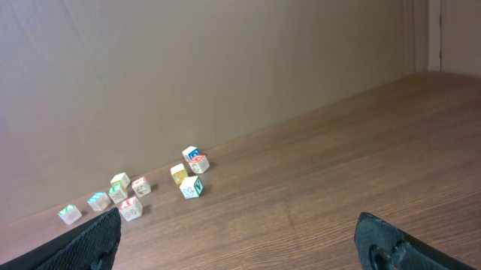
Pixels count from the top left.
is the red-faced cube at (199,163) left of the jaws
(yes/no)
Yes.

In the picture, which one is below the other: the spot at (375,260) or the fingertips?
The spot at (375,260).

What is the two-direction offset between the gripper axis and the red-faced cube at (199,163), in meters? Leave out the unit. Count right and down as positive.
-0.087, 0.209

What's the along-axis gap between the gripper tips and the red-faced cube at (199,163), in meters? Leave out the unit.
0.386

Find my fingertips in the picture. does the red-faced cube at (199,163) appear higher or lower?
Higher.

